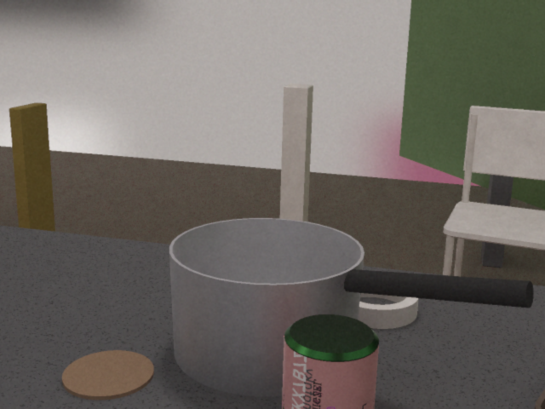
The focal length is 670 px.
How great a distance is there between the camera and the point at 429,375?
678 mm

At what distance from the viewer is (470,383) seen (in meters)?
0.67

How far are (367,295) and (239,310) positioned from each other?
29.3cm

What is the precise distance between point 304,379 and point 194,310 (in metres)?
0.17

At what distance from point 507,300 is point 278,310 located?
0.20 meters

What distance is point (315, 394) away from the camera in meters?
0.50

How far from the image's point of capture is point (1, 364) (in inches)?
26.89

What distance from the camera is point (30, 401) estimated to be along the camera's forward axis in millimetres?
620

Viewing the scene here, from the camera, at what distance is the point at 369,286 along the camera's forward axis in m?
0.62

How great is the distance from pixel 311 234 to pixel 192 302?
0.640ft

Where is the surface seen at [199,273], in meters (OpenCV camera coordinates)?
(-0.067, 0.064, 0.621)

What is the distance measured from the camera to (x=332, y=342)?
509 mm

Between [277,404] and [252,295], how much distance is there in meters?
0.11

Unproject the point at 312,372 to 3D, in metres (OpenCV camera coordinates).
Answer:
(0.030, 0.124, 0.497)

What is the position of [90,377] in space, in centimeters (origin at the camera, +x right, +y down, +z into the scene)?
(-17.5, 16.7, 65.4)

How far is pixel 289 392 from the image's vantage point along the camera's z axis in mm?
518

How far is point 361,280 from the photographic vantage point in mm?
624

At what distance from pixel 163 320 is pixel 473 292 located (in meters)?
0.38
